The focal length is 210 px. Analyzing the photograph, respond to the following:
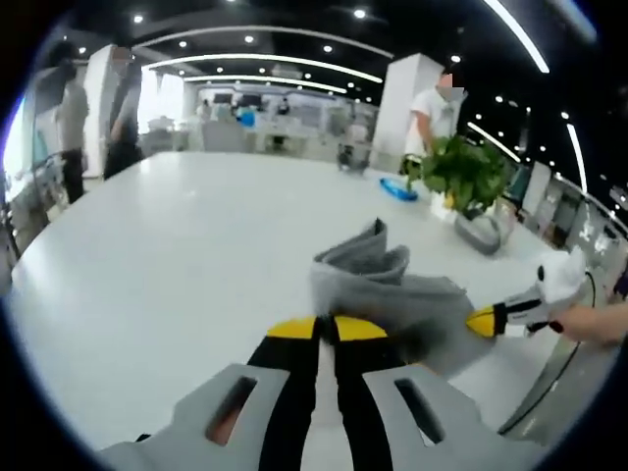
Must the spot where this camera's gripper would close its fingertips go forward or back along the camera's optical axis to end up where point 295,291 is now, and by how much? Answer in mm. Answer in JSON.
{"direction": "forward", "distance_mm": 143}

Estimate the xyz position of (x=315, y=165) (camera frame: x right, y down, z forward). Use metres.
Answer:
(-0.030, -0.319, 1.011)

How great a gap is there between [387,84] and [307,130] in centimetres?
222.7

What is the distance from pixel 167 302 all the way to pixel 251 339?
0.395 feet

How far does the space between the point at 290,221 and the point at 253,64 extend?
6.139 m

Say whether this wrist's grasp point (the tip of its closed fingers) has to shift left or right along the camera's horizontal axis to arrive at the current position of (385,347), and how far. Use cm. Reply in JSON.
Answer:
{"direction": "right", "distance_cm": 3.0}

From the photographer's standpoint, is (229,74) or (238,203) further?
(229,74)

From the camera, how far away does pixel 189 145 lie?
204.3 cm

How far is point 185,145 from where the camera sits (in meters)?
2.029

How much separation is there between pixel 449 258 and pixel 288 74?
604.4 centimetres

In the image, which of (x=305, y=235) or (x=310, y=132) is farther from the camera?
(x=310, y=132)

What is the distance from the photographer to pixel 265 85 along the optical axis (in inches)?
182.09

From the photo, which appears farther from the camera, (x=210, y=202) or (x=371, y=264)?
(x=210, y=202)

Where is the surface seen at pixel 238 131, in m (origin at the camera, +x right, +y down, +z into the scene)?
(-0.694, -0.817, 1.521)

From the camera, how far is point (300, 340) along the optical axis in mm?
85

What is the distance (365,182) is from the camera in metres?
0.878

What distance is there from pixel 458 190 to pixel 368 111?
17.860 ft

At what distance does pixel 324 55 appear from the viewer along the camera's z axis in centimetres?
371.9

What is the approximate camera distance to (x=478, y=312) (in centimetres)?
22.4

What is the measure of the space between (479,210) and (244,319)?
684 millimetres

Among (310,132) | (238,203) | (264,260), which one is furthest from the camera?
(310,132)

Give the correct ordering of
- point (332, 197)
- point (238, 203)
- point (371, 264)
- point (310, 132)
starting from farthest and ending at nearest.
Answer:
point (310, 132) > point (332, 197) > point (238, 203) > point (371, 264)

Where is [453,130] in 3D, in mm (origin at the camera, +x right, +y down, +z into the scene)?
(1170, -876, 1417)

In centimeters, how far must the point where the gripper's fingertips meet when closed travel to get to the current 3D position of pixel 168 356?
17.3

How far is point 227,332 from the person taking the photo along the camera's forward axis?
19.0 centimetres

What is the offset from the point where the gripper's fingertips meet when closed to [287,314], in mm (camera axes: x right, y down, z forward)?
(-37, 51, 108)

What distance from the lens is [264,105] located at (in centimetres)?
484.3
